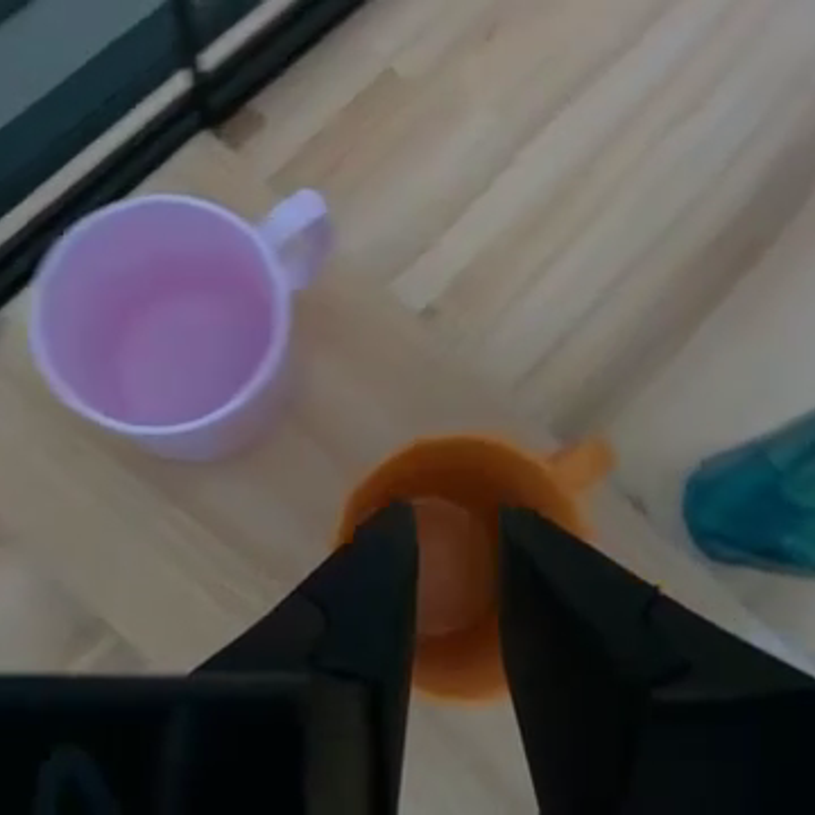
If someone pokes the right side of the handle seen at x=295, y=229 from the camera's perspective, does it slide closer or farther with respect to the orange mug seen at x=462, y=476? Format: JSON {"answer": "farther"}
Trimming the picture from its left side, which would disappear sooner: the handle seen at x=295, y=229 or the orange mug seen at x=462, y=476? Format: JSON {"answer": "the handle"}
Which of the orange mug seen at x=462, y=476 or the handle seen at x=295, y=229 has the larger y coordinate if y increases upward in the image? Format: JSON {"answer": "the handle"}
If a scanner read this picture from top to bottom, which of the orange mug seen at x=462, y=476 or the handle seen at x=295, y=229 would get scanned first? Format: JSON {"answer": "the handle"}
